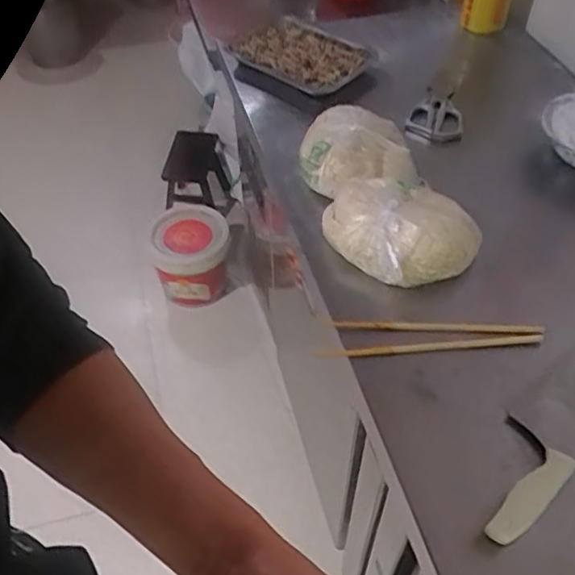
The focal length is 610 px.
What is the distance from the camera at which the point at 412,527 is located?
60.3 cm

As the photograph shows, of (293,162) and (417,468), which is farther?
(293,162)

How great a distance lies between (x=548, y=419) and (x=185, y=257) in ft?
3.708

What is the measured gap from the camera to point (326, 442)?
4.078 feet

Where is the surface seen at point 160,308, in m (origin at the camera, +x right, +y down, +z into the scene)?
(-0.373, 0.062, 1.804)

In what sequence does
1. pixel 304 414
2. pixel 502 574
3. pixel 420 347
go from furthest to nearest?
1. pixel 304 414
2. pixel 420 347
3. pixel 502 574

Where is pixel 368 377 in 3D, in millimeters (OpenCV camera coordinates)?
(90, 100, 675)

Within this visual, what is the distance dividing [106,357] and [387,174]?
0.474 m

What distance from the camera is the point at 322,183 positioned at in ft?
2.735

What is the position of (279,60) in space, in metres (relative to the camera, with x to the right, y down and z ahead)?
(-0.014, -0.380, 1.024)

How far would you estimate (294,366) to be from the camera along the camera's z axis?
1.321m

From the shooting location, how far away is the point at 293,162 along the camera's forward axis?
886 mm

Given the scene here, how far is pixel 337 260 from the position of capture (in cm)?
78.4

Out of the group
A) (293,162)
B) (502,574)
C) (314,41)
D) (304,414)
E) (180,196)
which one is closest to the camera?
(502,574)

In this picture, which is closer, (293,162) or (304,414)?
(293,162)

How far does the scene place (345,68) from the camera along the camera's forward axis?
981 millimetres

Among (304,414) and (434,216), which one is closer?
(434,216)

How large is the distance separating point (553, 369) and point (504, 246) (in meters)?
0.199

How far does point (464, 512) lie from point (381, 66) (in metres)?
0.786

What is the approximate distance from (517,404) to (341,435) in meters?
0.603

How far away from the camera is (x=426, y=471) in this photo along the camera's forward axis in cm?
62.0

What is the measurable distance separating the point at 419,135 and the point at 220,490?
667mm

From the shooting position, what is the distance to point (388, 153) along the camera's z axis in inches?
31.93
